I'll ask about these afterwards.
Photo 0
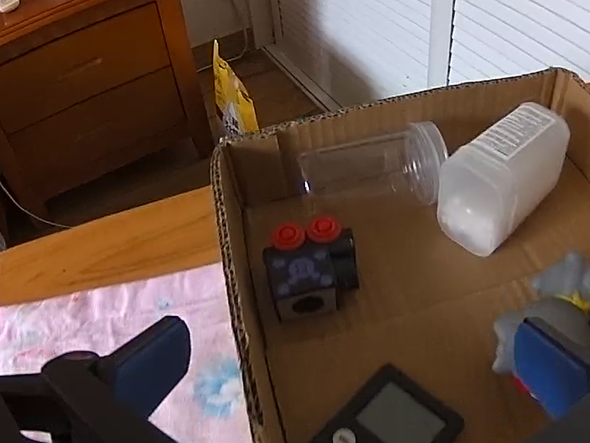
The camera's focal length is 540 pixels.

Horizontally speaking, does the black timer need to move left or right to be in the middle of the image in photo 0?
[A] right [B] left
B
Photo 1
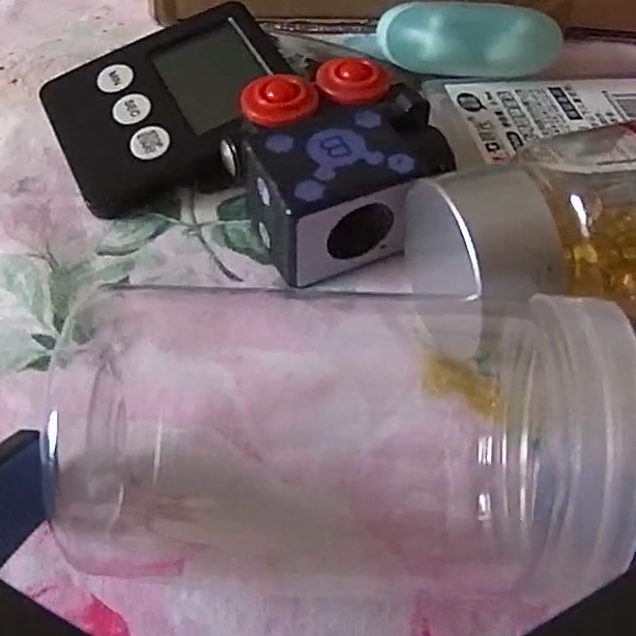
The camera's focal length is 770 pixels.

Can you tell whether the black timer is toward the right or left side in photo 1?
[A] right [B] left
B
